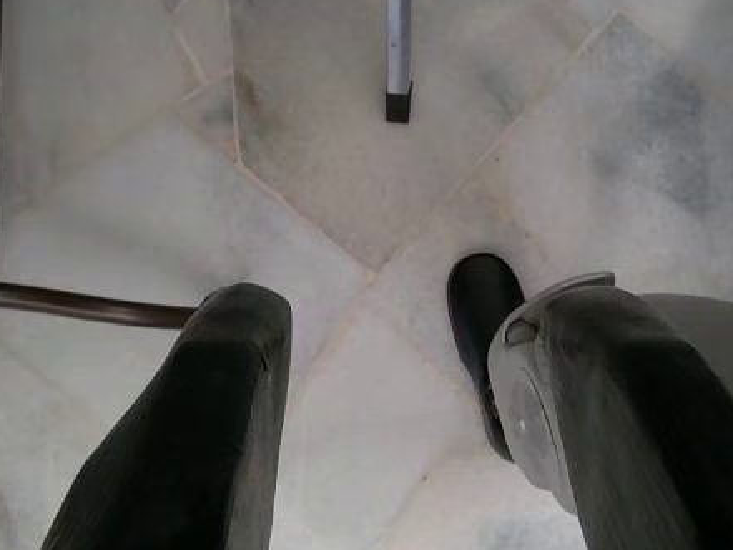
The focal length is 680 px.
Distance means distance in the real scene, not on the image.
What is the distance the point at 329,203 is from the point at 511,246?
174mm

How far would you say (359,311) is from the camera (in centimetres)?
63.9

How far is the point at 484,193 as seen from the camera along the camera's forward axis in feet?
2.061

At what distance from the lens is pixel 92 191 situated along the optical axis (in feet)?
2.166

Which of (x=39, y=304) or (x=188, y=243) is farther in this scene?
(x=188, y=243)

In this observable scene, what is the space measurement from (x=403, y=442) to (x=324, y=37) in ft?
1.276

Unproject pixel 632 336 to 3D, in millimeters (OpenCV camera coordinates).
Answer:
(31, 7, 79)

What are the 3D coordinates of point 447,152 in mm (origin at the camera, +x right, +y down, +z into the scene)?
(76, -114, 630)

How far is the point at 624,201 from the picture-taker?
620 mm

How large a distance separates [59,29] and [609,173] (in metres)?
0.546

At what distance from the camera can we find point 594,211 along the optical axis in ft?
2.041

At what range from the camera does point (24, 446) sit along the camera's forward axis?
2.207 feet

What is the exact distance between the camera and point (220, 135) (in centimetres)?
64.8

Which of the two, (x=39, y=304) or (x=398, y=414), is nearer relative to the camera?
(x=39, y=304)

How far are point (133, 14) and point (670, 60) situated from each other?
0.508 m

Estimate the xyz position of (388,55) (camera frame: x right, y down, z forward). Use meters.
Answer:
(0.019, -0.185, 0.572)

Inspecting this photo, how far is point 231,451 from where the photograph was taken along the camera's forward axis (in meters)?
0.063

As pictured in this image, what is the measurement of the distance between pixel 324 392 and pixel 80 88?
14.92 inches

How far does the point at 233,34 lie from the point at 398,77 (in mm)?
176

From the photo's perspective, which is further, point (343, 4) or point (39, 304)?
point (343, 4)

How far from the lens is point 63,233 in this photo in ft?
2.176
